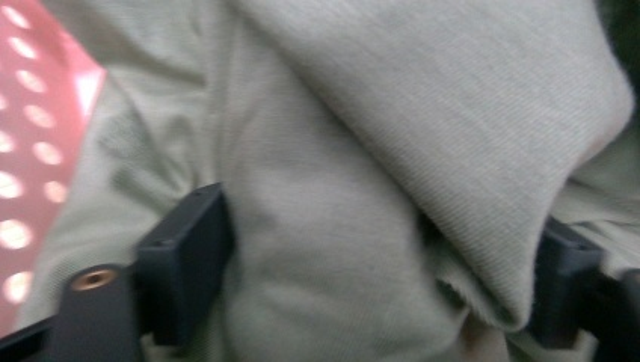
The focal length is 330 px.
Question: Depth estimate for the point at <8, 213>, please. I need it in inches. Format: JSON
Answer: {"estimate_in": 3.6}

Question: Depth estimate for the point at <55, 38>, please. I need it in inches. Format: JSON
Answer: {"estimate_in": 5.6}

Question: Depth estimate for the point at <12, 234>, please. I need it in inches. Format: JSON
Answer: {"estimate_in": 3.5}

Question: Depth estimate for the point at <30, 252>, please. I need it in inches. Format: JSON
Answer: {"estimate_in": 3.3}

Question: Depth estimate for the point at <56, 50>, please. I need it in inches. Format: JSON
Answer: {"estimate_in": 5.5}

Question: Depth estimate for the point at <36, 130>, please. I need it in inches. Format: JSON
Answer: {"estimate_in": 4.4}

